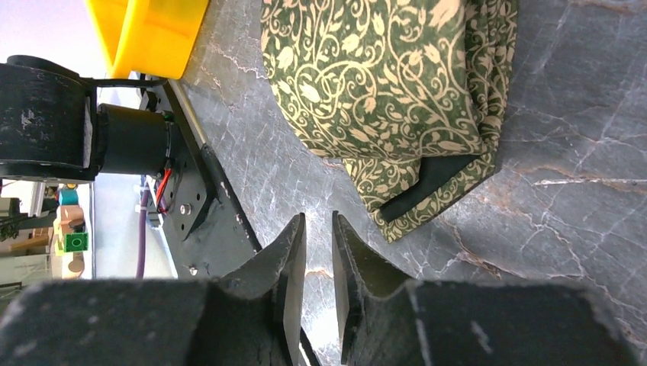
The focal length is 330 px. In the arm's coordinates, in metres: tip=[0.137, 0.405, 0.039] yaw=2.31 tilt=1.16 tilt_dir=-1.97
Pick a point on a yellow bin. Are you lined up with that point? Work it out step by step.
Yellow bin: pixel (146, 28)
Where the gripper would land if it went straight down: (360, 220)
Gap right in the picture: about -0.184 m
Gap up in the picture: about 0.161 m
Picture right, in the arm's axes = (cos(yaw), sin(yaw)) = (cos(2.31), sin(2.31)) = (-0.674, 0.739)
Picture up, in the arm's axes = (-sin(yaw), cos(yaw)) = (-0.739, -0.674)
Move = gap right * picture right + gap up * picture up = -0.184 * (-0.674, 0.739) + 0.161 * (-0.739, -0.674) = (0.005, -0.244) m
New position = tip + move = (0.137, 0.405) + (0.005, -0.244) = (0.142, 0.161) m
Distance to move = sqrt(0.005^2 + (-0.244)^2) = 0.244 m
Lined up (within 0.02 m)? 0.244 >= 0.02, so no
